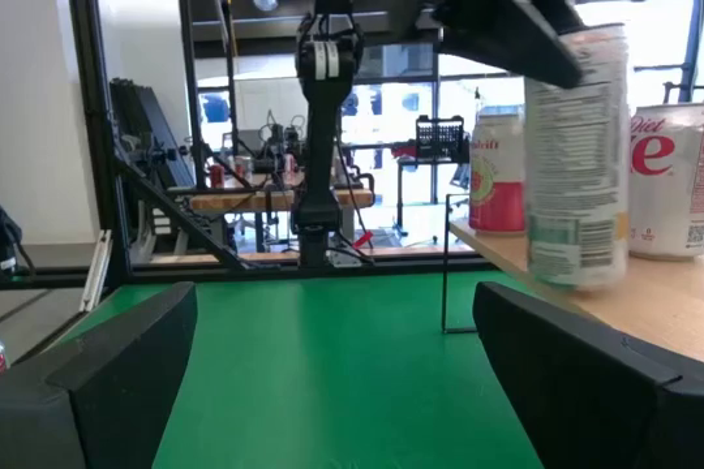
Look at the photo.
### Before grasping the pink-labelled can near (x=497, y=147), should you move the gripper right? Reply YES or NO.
YES

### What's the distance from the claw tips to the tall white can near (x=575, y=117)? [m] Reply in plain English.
Roughly 0.201 m.

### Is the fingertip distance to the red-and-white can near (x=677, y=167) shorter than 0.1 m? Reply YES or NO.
NO

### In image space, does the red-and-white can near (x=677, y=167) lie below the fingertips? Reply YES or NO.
NO.

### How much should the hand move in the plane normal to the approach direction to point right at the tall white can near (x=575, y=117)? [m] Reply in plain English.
It's 0.138 m to the right and 0.034 m up.

